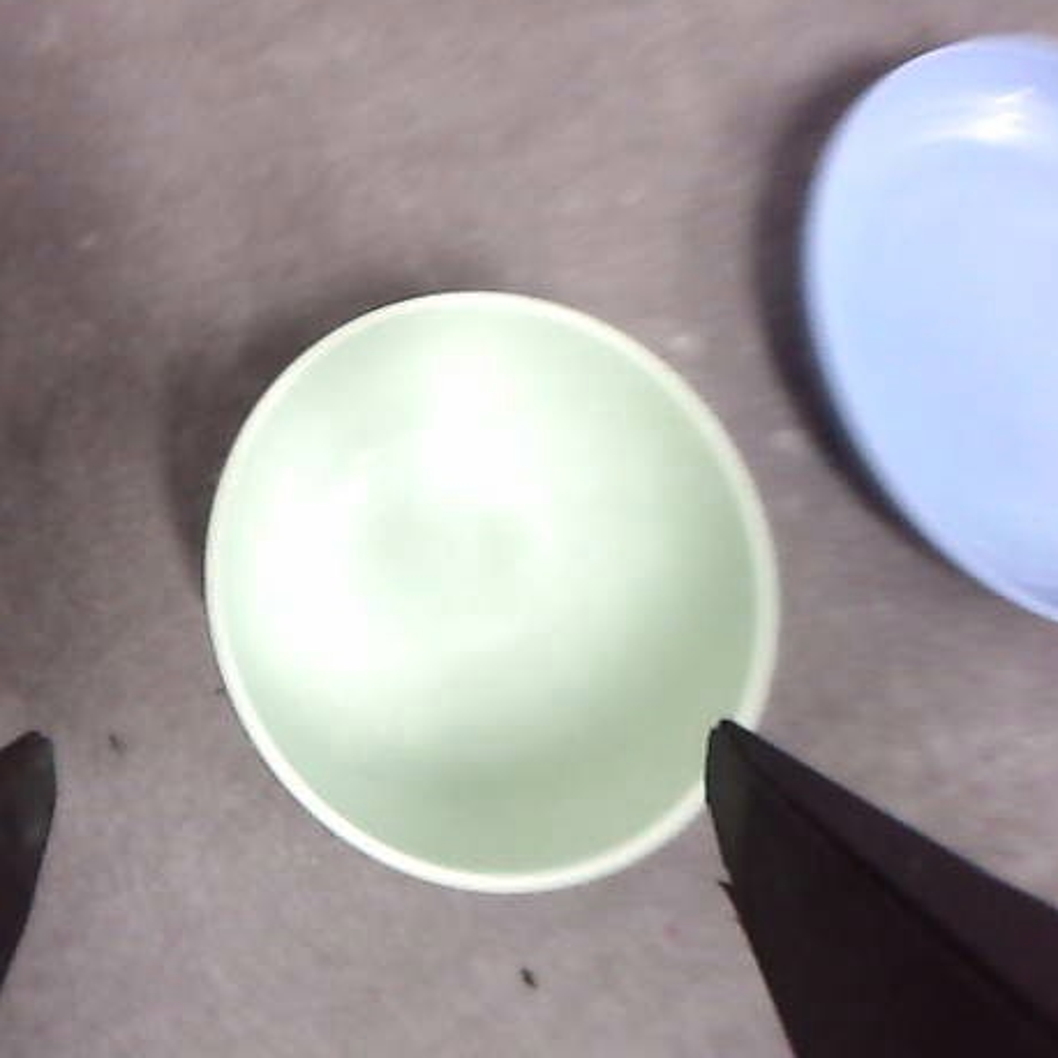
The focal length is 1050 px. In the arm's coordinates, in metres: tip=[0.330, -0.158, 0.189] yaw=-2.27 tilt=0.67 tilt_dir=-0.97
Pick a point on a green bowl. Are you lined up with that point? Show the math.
Green bowl: at (493, 585)
Going straight down, the gripper lands at: (285, 782)
Offset right in the picture ≈ 0.064 m
Offset up in the picture ≈ 0.055 m
Picture right, in the arm's axes = (cos(yaw), sin(yaw)) = (cos(-2.27), sin(-2.27)) = (-0.644, -0.765)
Picture up, in the arm's axes = (-sin(yaw), cos(yaw)) = (0.765, -0.644)
Move = offset right · picture right + offset up · picture up = 0.064 · (-0.644, -0.765) + 0.055 · (0.765, -0.644) = (0.001, -0.084) m
Target = tip + move = (0.330, -0.158) + (0.001, -0.084) = (0.331, -0.242) m
Length of the move = √(0.001² + (-0.084)²) = 0.084 m
Lined up (within 0.02 m)? 0.084 ≥ 0.02, so no
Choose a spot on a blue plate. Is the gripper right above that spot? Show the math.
Blue plate: at (955, 236)
Going straight down, the gripper lands at: (285, 782)
Offset right in the picture ≈ 0.228 m
Offset up in the picture ≈ 0.181 m
Picture right, in the arm's axes = (cos(yaw), sin(yaw)) = (cos(-2.27), sin(-2.27)) = (-0.644, -0.765)
Picture up, in the arm's axes = (-sin(yaw), cos(yaw)) = (0.765, -0.644)
Move = offset right · picture right + offset up · picture up = 0.228 · (-0.644, -0.765) + 0.181 · (0.765, -0.644) = (-0.008, -0.291) m
Target = tip + move = (0.330, -0.158) + (-0.008, -0.291) = (0.322, -0.449) m
Length of the move = √((-0.008)² + (-0.291)²) = 0.291 m
Lined up (within 0.02 m)? 0.291 ≥ 0.02, so no
